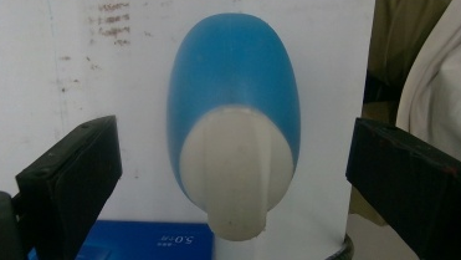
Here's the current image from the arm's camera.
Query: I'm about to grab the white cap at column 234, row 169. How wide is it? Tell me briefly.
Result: Looks like 31 mm.
